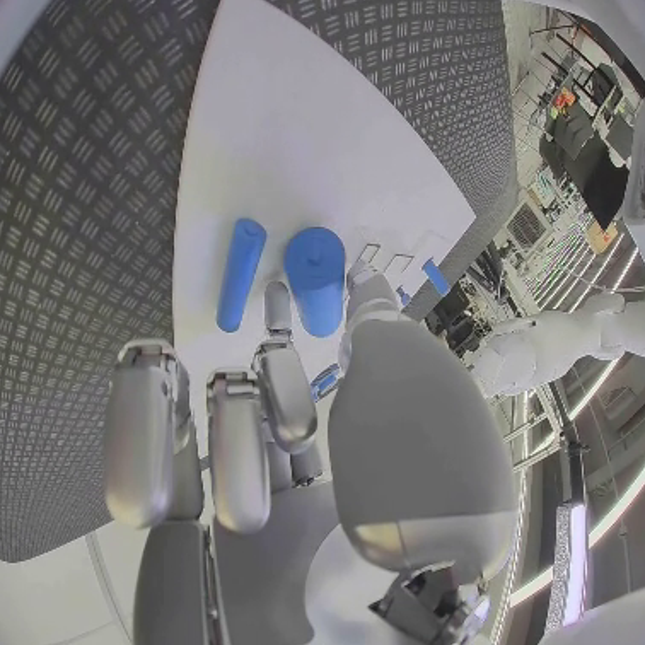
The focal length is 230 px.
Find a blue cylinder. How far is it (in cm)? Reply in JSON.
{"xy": [248, 241], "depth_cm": 8.6}
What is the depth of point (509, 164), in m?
0.232
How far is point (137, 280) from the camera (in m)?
0.079
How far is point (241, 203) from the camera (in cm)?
8.8
